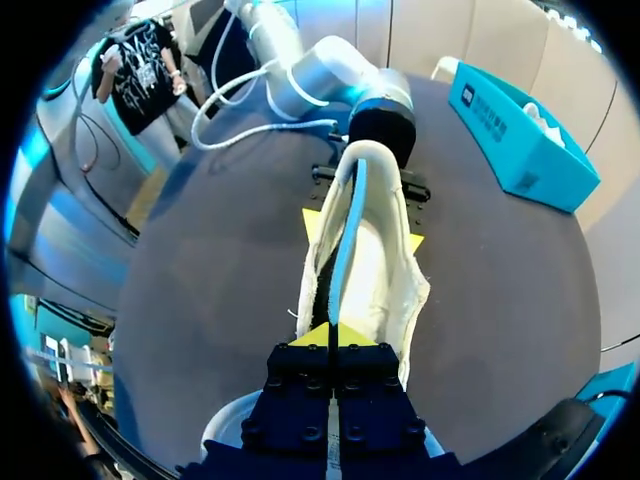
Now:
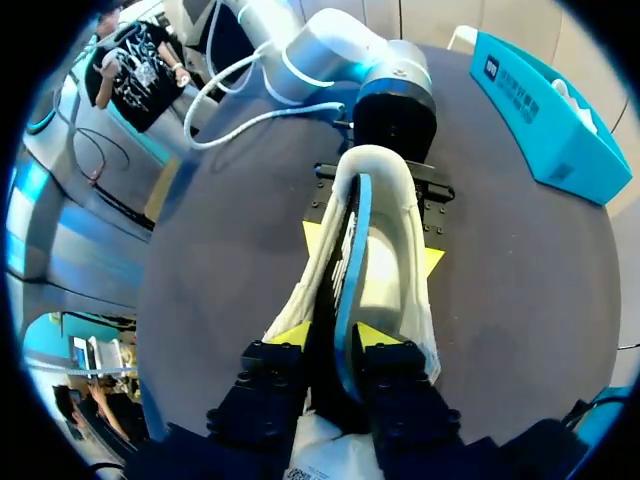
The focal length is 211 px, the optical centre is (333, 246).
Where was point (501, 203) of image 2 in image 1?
[472, 208]
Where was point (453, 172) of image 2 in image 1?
[429, 179]
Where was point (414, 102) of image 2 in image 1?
[400, 117]
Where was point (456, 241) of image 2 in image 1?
[433, 236]
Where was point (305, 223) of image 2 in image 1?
[305, 210]
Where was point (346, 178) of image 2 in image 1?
[347, 164]
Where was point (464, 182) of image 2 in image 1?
[439, 188]
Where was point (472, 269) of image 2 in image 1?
[449, 260]
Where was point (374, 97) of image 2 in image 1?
[367, 112]
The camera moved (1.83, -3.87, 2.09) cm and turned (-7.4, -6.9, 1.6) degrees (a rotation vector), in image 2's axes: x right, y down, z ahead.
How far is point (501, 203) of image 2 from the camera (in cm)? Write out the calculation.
Match in image 1: (472, 208)
Lens distortion: too large to triangulate
Depth ≈ 20.0 cm
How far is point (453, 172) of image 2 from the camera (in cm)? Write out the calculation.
Match in image 1: (429, 179)
Lens distortion: too large to triangulate
Depth ≈ 22.4 cm
